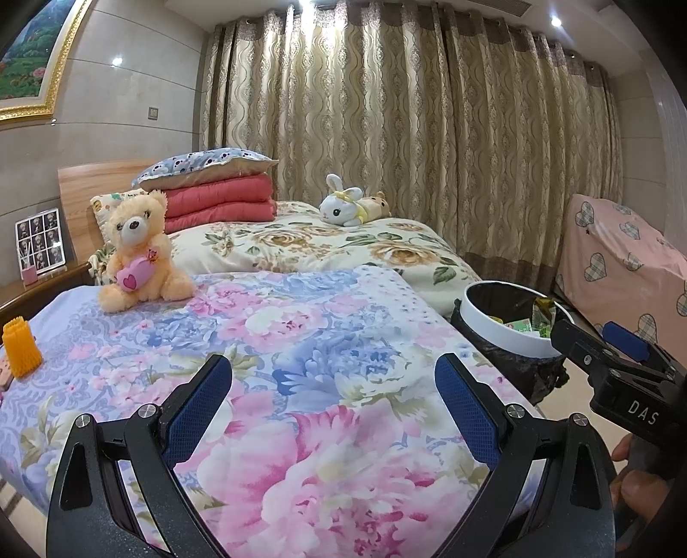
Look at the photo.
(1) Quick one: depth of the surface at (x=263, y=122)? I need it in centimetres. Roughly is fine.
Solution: About 153 cm
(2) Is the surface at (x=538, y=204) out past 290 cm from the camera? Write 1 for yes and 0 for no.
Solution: 0
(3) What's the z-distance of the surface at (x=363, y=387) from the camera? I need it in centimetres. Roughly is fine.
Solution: About 25 cm
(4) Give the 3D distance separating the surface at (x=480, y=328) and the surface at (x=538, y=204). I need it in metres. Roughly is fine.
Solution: About 1.74 m
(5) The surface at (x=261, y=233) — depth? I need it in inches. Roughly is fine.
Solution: About 31 in
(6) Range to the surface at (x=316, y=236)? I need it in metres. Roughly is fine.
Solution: About 0.79 m
